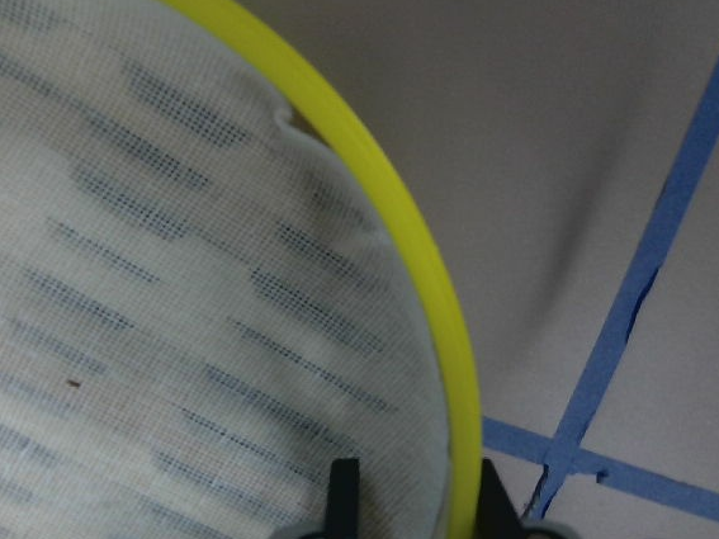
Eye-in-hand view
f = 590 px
The image puts the surface at column 556, row 485 at a depth of 19.2 centimeters.
Ranking the surface at column 481, row 478 and the surface at column 369, row 176 by depth, the farther comes out as the surface at column 481, row 478.
As the crow flies, the surface at column 294, row 407 to the surface at column 556, row 485 is 9.7 centimeters.
The scene depth at the surface at column 294, row 407 is 15.4 centimeters.
As the crow flies, the surface at column 444, row 459 to the surface at column 481, row 478 is 1.0 centimeters.
